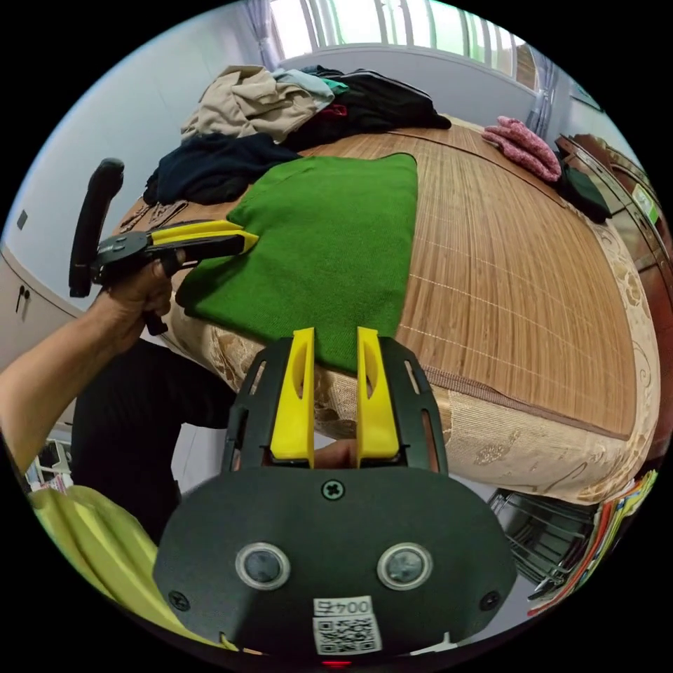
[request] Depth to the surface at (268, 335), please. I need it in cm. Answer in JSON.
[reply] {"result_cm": 18.2}
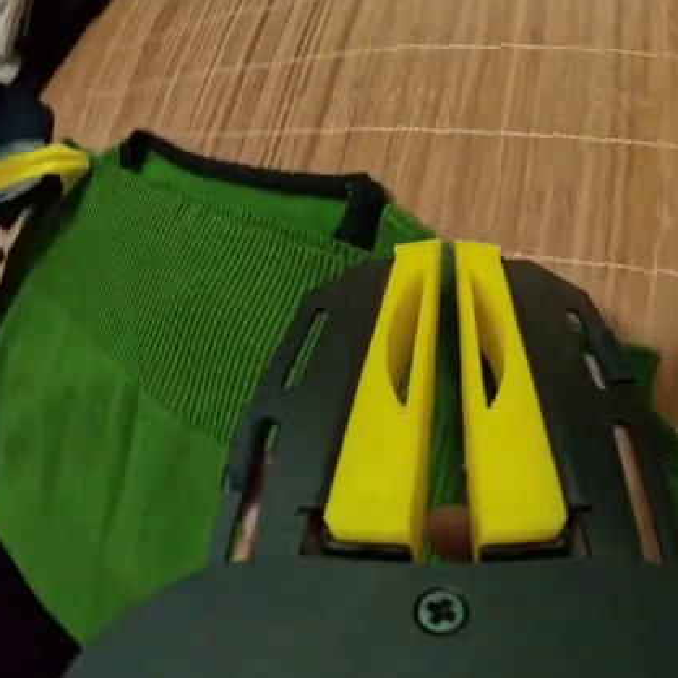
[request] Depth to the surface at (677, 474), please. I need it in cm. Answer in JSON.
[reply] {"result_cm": 14.4}
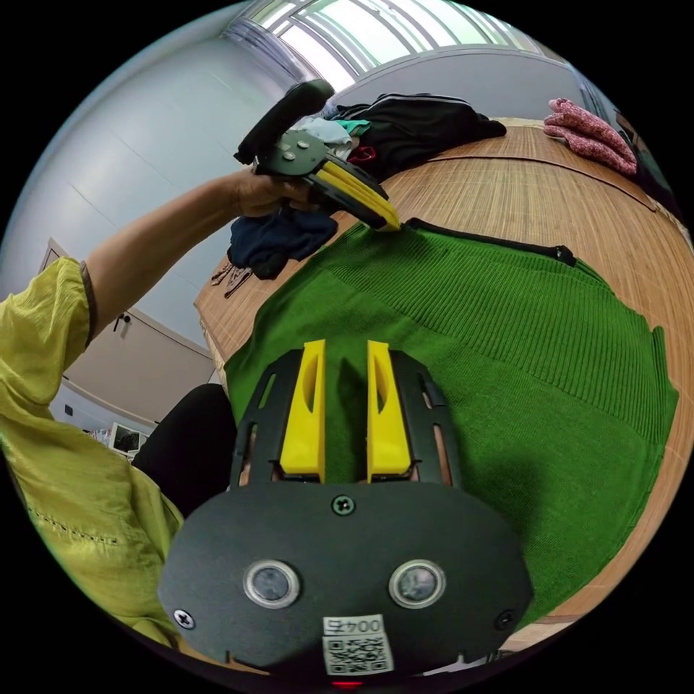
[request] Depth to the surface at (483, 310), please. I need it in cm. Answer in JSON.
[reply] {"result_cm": 16.2}
